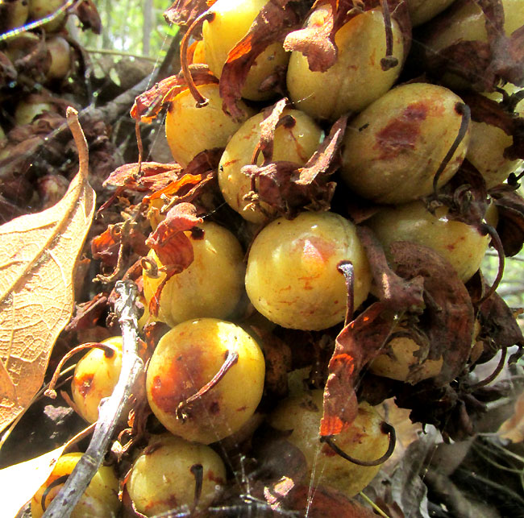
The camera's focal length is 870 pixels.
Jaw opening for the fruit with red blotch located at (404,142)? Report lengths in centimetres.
Around 1.0 centimeters.
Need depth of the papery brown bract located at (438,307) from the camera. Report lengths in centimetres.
Around 7.8 centimeters.
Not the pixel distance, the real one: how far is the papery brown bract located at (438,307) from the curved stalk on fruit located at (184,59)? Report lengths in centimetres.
Around 3.5 centimeters.
